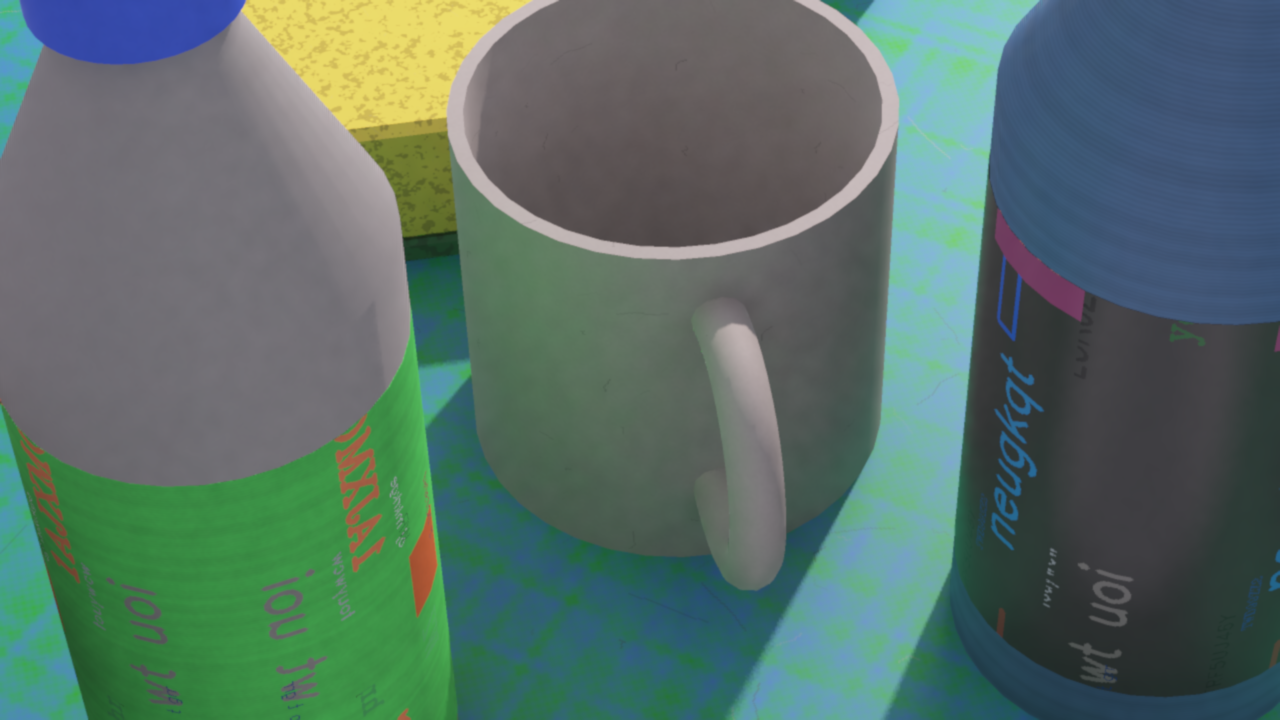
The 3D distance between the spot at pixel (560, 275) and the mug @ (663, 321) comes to 20 millimeters.
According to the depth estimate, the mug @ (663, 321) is 467 millimeters from the camera.
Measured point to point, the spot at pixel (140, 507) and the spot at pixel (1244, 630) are 193 millimeters apart.
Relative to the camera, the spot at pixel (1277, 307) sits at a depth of 400 millimeters.
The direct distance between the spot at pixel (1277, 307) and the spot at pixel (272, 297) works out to 150 millimeters.
